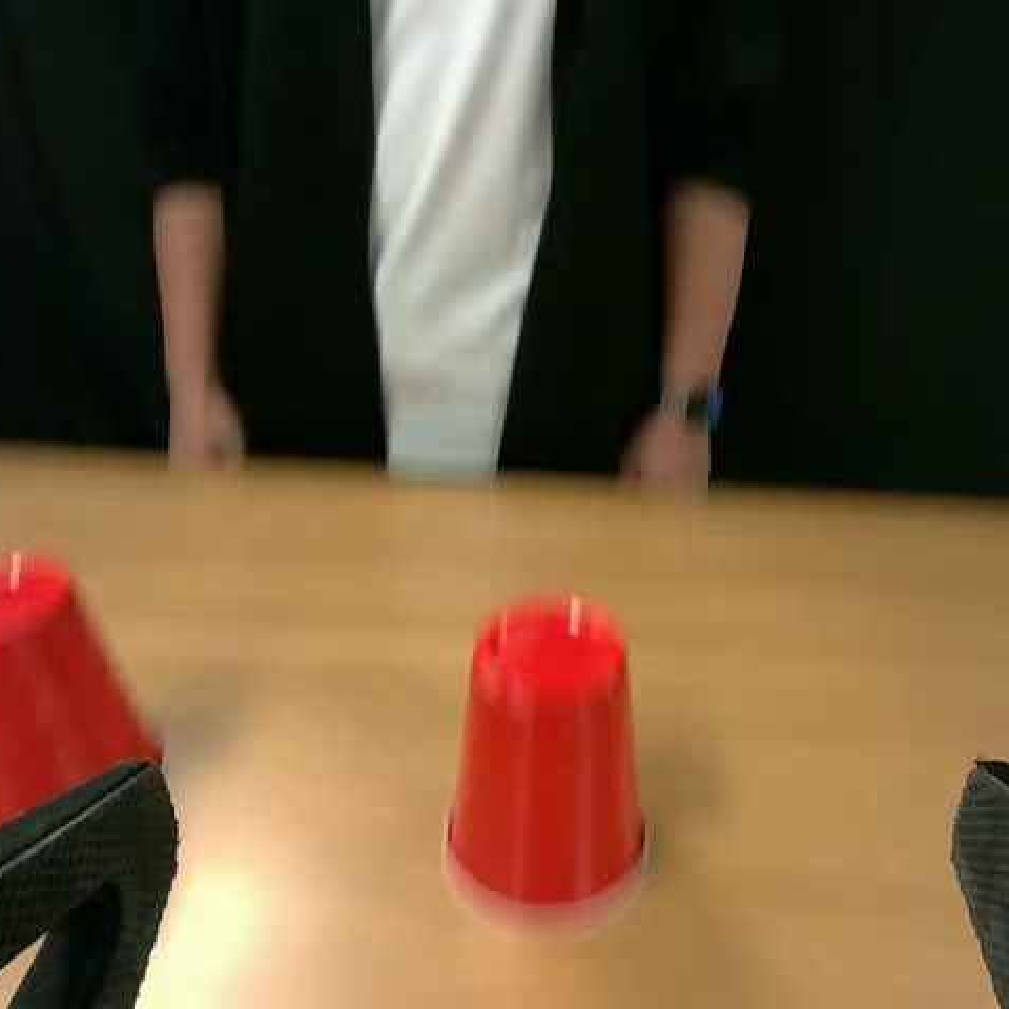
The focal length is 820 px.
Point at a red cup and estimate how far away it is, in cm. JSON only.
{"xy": [547, 820], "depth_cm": 32.6}
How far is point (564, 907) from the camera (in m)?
0.343
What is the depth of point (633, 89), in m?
0.625
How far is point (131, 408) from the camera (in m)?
0.802
